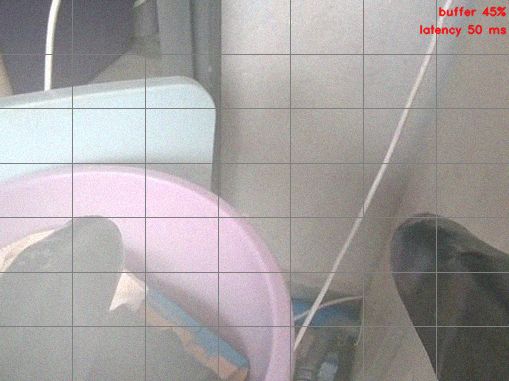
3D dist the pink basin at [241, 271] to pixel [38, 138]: 22.9 centimetres
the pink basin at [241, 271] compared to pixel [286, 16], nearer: the pink basin at [241, 271]
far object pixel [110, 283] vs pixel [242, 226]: pixel [242, 226]
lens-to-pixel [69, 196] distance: 41.2 centimetres
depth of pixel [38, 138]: 40.5 centimetres
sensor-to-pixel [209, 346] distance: 38.3 centimetres
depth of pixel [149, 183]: 40.2 centimetres
